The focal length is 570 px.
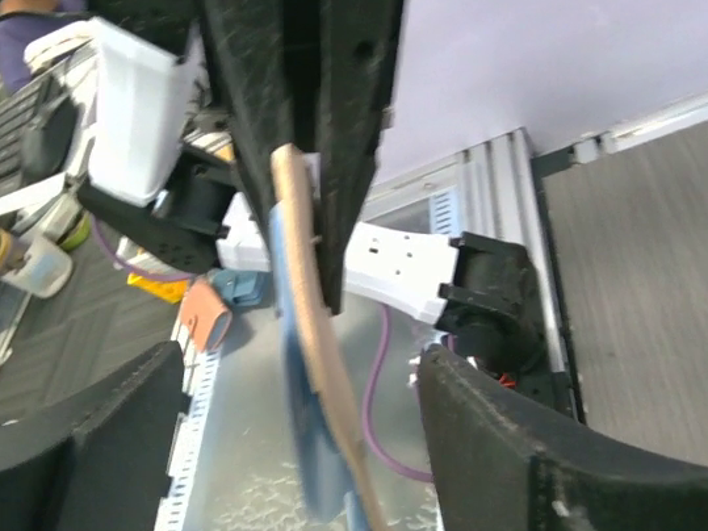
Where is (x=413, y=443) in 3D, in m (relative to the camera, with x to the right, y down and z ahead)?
(0.058, 0.179, 0.570)

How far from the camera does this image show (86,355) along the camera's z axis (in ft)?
8.94

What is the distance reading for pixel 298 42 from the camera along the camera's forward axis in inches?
7.41

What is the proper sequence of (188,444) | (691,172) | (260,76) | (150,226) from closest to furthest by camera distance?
(260,76)
(150,226)
(691,172)
(188,444)

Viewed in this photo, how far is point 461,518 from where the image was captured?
108mm

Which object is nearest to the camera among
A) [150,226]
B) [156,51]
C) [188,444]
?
[156,51]

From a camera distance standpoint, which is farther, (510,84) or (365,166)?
(510,84)

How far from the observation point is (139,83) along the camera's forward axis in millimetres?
326

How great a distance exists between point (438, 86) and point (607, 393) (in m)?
0.40

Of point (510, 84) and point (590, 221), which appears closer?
point (590, 221)

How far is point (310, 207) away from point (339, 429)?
72mm

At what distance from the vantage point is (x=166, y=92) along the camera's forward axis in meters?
0.33

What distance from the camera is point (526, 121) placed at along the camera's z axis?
2.417 ft

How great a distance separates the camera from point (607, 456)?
0.240 feet

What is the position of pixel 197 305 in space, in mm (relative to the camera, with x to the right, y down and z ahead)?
(-241, 62, 854)

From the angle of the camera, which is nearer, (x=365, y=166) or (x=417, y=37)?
(x=365, y=166)

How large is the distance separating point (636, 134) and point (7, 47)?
127.0 cm

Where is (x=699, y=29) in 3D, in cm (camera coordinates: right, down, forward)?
(35.8, -24.5, 62.6)

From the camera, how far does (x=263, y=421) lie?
0.69 m

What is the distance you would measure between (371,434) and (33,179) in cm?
43.7

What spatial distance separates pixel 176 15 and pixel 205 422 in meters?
0.59

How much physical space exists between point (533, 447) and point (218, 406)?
2.383 ft

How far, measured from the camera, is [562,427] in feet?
0.29
